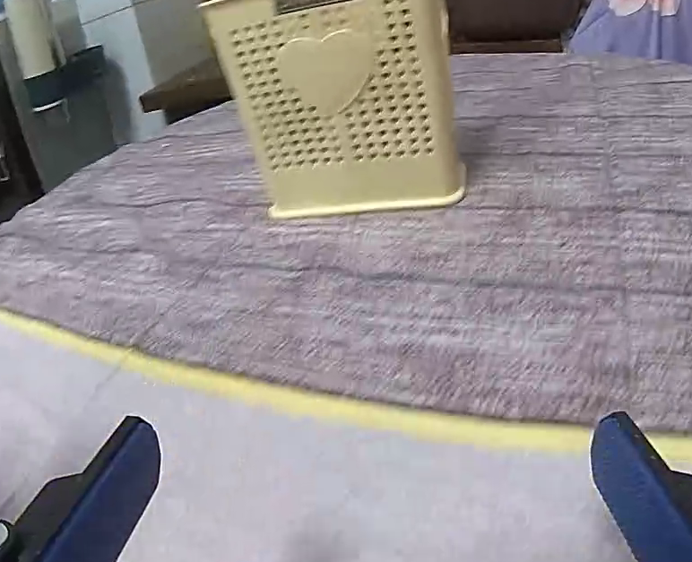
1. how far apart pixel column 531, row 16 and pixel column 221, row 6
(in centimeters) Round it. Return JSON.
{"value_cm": 59}
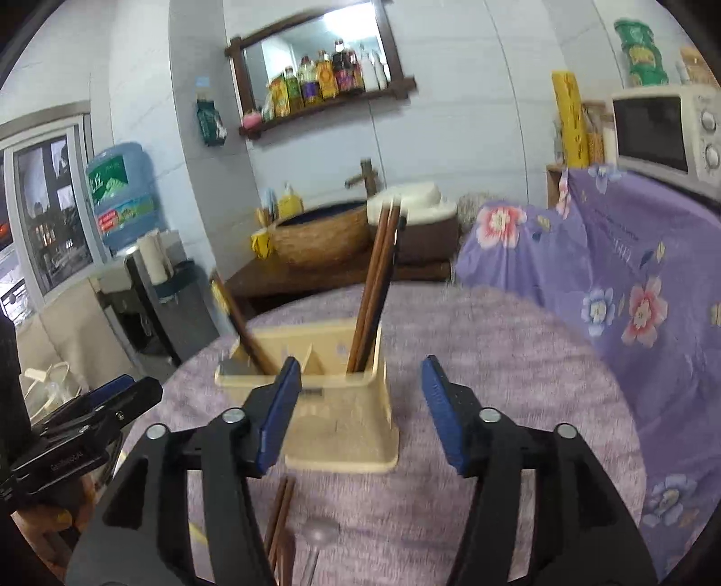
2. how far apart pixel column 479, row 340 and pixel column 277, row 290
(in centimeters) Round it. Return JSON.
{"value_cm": 63}
